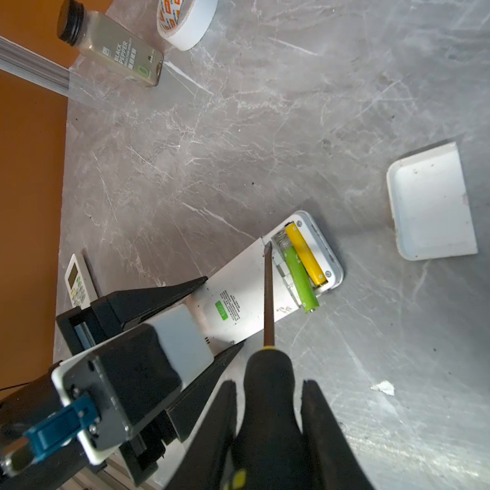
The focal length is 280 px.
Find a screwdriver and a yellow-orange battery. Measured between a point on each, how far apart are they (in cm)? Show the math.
Screwdriver: at (271, 460), depth ≈ 6.1 cm
Yellow-orange battery: at (306, 257), depth ≈ 18.3 cm
Difference in the image plane ≈ 4.2 cm
Depth difference = 18.3 − 6.1 = 12.2 cm
Straight-line distance = √(difference in the image plane² + depth difference²) = √(4.2² + 12.2²) = 12.9 cm
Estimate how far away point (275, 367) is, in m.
0.09
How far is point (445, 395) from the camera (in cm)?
14.6
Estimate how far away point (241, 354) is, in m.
0.24
